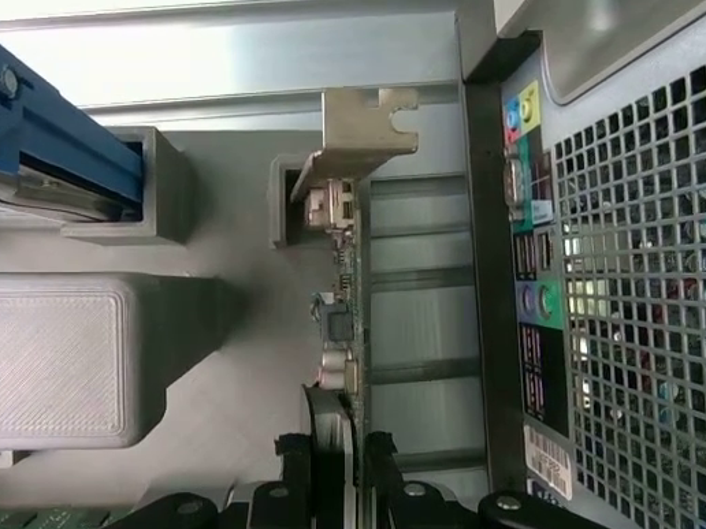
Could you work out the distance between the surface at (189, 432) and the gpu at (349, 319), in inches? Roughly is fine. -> 4 in
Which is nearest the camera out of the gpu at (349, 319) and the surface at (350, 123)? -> the surface at (350, 123)
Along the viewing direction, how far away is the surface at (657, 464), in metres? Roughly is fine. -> 0.14 m
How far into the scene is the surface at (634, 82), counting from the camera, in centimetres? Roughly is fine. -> 14 cm
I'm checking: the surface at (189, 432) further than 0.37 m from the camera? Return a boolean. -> false
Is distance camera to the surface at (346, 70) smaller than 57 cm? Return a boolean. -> true
